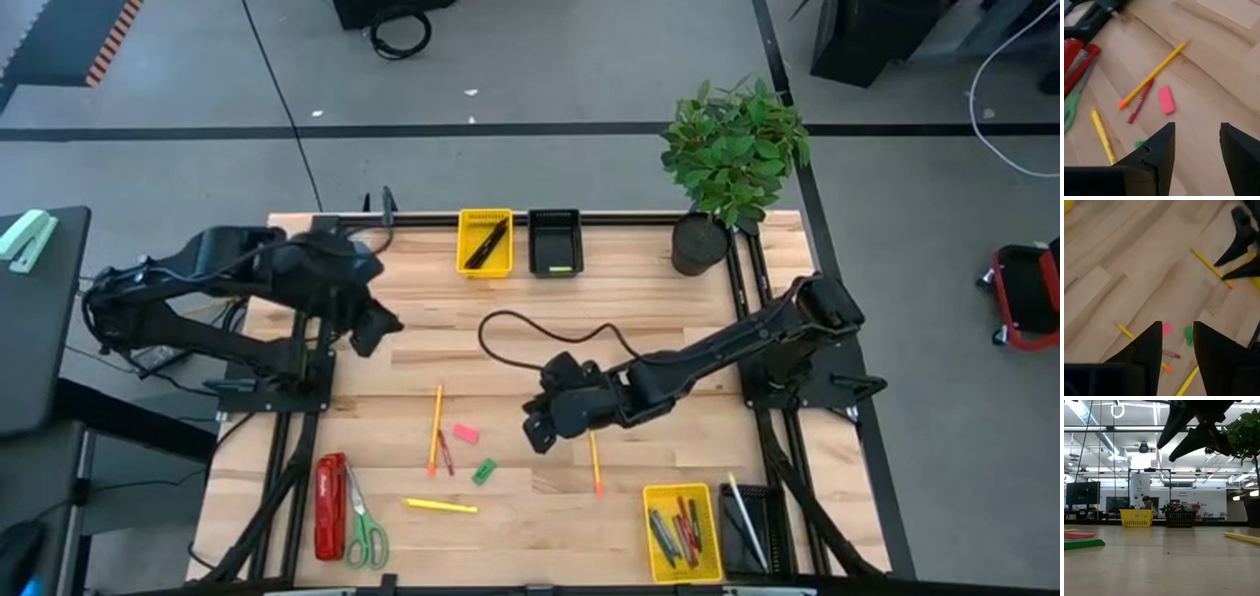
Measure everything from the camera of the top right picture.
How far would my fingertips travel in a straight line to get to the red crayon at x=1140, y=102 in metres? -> 0.218 m
